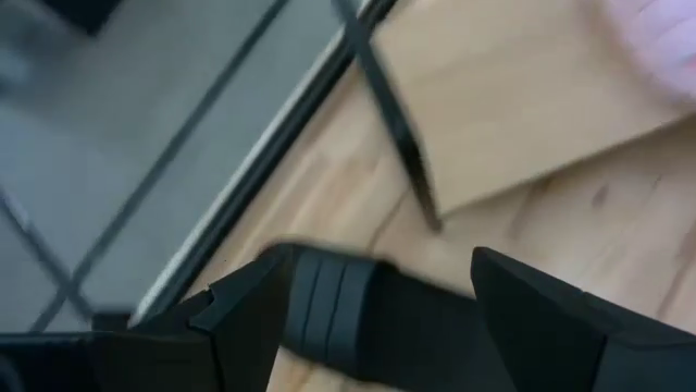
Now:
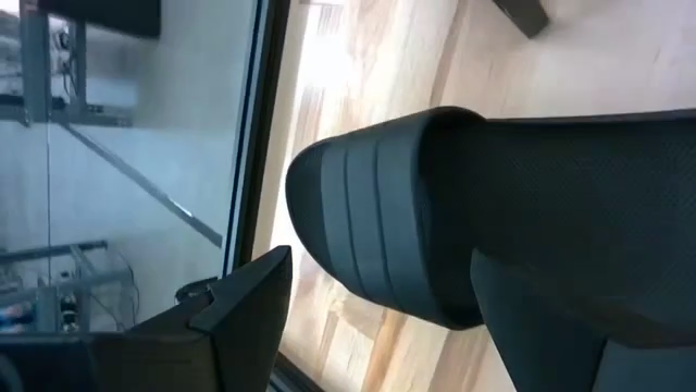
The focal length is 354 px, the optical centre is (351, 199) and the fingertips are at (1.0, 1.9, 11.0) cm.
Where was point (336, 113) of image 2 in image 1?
[308, 218]
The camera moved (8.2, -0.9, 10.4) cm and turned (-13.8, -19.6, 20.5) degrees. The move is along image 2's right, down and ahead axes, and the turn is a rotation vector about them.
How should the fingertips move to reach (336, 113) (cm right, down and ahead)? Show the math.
Match in image 1: (308, 218)
Lens distortion: small
Corrected for the turn = (308, 218) rotated by (13.8, 19.6, -20.5) degrees = (423, 125)
Disparity in x = 423 - 336 = 87 px
Pixels from centre = 423 - 351 = 72 px
Depth = (focal length * move right - pixels from centre * move ahead) / disparity = (354 * 8.2 - 72 * 10.4) / 87 = (2902.8 - 748.8) / 87 = 2154 / 87 = 24.8 cm
Right of the camera = (x - centre x) * depth / focal length = (336 - 351) * 24.8 / 354 = -1.1 cm
Down from the camera = (y - centre y) * depth / focal length = (113 - 199) * 24.8 / 354 = -6.0 cm
Offset = (right, down, depth) - fingertips = (-1.1, -6.0, 24.8) - (1.0, 1.9, 11.0) = (-2.1, -7.9, 13.8) cm
Between the fingers? no
